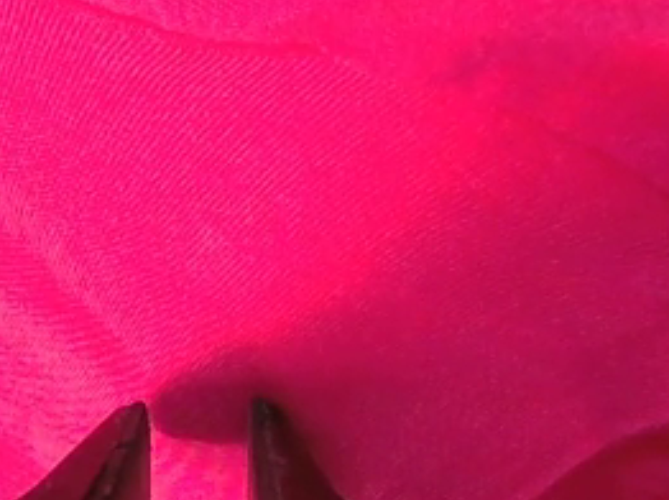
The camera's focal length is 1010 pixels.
The camera is separated from the surface at column 580, row 65 by 10.1 cm.
Between the surface at column 49, row 266 and the surface at column 366, row 179, the one closer to the camera is the surface at column 366, row 179.
The surface at column 29, row 261 sits 14.3 cm from the camera.
The surface at column 601, row 414 appears at a camera distance of 12.7 cm.
The depth of the surface at column 529, row 77 is 10.3 cm.
The camera sees the surface at column 93, row 62 at a depth of 11.9 cm.
